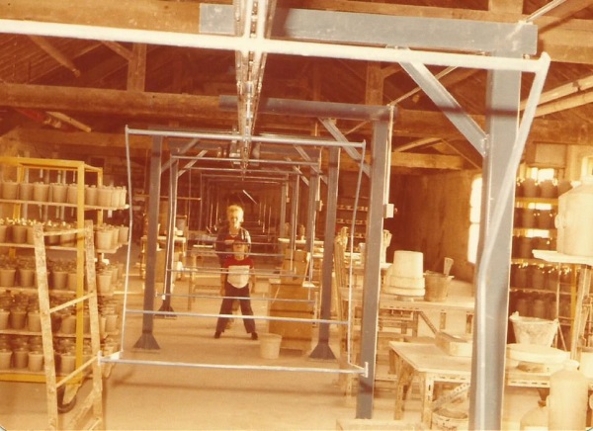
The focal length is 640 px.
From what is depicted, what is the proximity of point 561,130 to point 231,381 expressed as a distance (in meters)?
5.50

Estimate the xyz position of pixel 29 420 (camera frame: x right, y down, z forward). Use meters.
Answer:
(-2.11, 1.62, 5.07)

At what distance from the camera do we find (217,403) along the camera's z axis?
5.75 metres

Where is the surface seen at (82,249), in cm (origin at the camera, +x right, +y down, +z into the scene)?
(-203, 32, 609)

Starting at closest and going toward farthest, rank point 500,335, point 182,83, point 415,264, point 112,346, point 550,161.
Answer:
point 500,335
point 415,264
point 112,346
point 550,161
point 182,83

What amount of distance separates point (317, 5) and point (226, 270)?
12.6 feet

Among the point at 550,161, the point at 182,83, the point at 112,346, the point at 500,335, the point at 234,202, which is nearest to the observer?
the point at 500,335

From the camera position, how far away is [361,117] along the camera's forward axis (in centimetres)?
468

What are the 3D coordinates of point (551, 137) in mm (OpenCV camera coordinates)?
(3455, -1049, 8680)

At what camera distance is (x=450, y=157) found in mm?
14766

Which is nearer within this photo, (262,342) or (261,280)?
(262,342)

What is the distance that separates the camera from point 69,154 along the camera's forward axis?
19.4 m

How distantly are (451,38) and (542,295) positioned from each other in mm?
6806

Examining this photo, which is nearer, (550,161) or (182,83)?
(550,161)

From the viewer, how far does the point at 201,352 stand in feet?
25.1

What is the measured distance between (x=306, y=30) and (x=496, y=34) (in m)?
0.76

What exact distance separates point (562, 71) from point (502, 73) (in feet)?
20.3

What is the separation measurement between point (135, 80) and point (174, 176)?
4.40 ft

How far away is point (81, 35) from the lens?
139cm

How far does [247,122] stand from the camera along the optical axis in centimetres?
374

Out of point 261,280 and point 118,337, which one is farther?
point 261,280

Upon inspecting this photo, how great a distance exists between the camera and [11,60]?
8516mm

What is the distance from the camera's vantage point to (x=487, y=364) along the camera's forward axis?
8.30 feet
